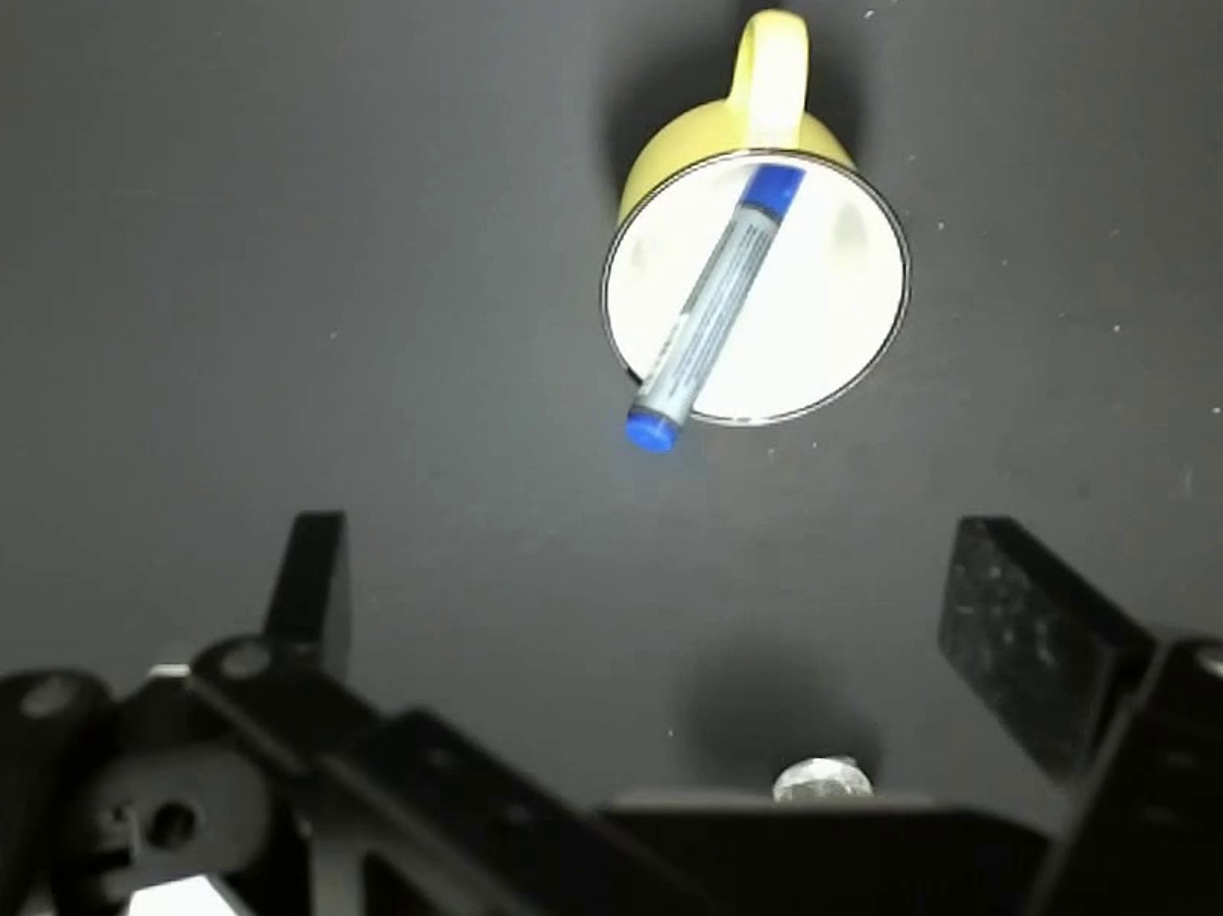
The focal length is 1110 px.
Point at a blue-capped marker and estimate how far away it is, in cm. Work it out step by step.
Pixel: (665, 399)
Edge pixels: (641, 446), (787, 166)
Apparent size = √((787 - 641)² + (446 - 166)²) = 316 px
Physical size ≈ 10.0 cm
Distance from the camera = focal length × physical size / apparent size = 1110 × 10.0 / 316 = 35.1 cm
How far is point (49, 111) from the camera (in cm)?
45.5
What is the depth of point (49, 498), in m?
0.563
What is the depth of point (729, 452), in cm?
48.8
